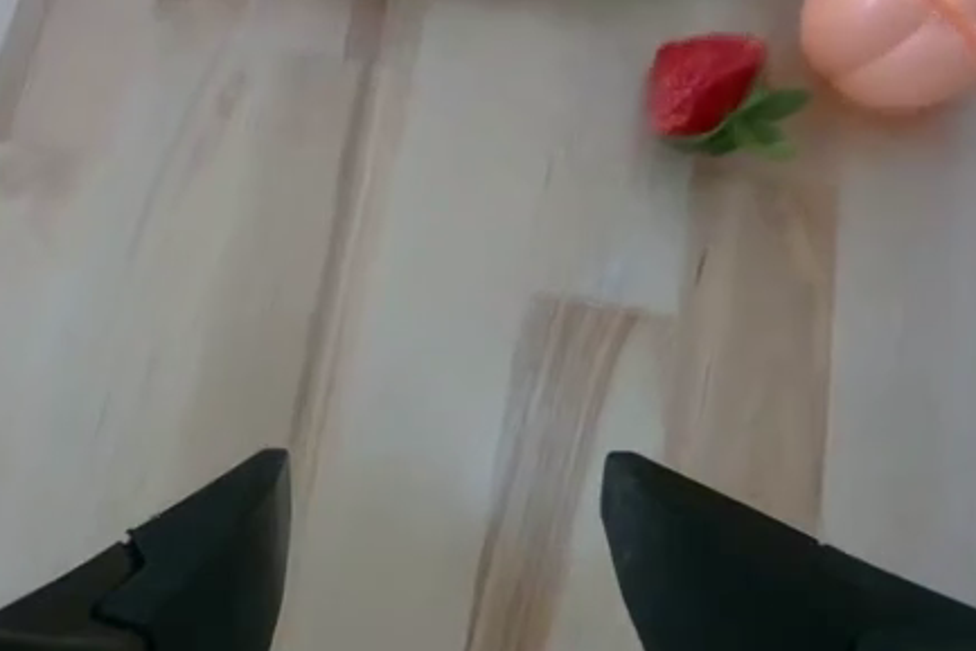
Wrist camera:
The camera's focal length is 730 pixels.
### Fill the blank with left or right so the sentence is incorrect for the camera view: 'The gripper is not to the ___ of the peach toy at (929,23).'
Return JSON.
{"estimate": "left"}

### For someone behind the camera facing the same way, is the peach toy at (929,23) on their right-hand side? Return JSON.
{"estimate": "yes"}

